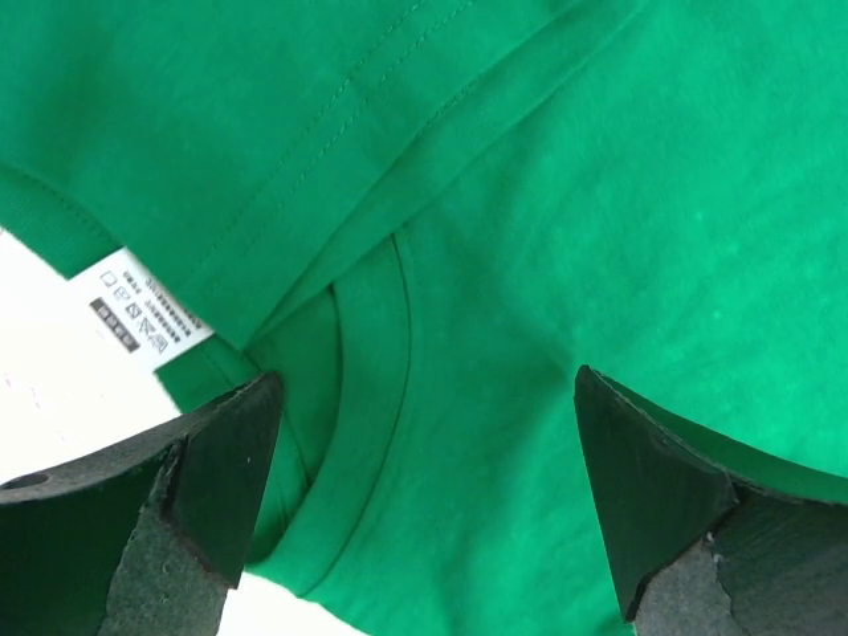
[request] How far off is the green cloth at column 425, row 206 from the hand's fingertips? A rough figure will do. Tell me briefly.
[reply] Looks like 50 millimetres.
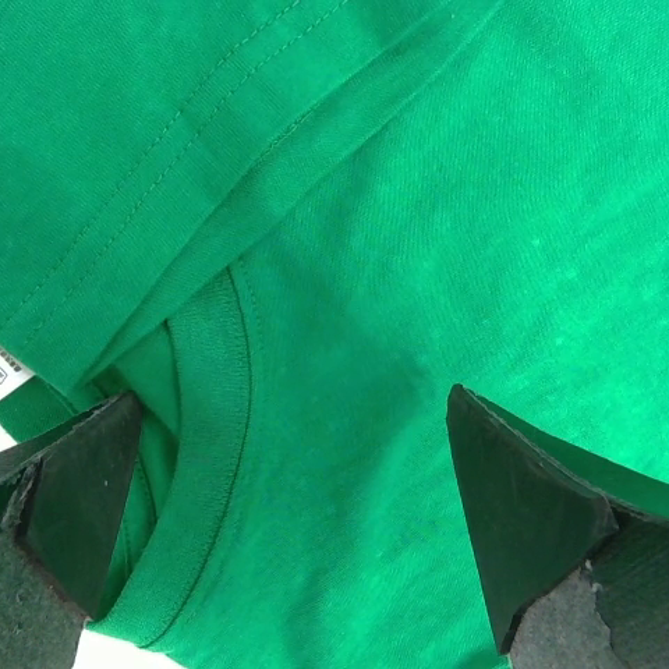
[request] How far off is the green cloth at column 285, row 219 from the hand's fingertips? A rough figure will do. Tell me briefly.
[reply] Looks like 50 millimetres.
